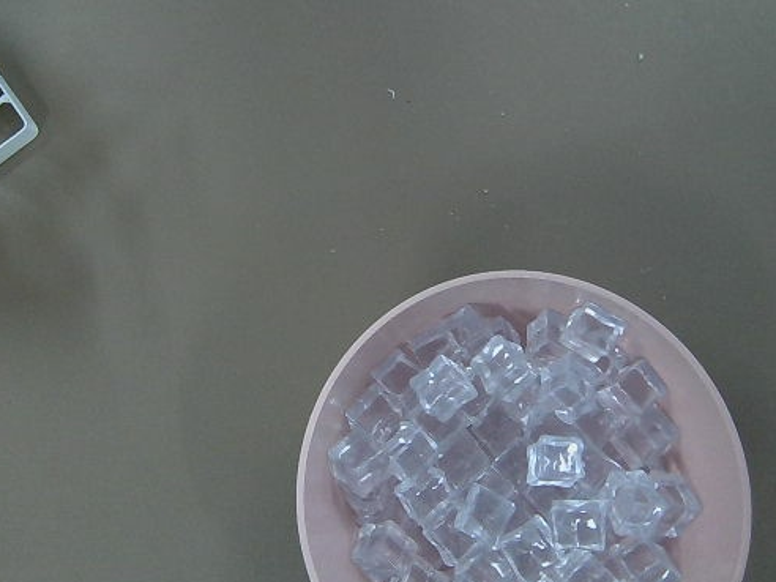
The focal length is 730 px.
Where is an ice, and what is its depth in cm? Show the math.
Pixel: (442, 388)
Edge pixels: (421, 406), (464, 369)
Size in the image = sqrt((464 - 421)**2 + (406 - 369)**2) = 57 px
Real size ~ 2.8 cm
Distance from the camera = focal length * real size / size in the image = 730 * 2.8 / 57 = 35.9 cm
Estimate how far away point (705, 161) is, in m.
0.437
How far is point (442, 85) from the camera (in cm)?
45.4
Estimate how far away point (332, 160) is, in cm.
45.0
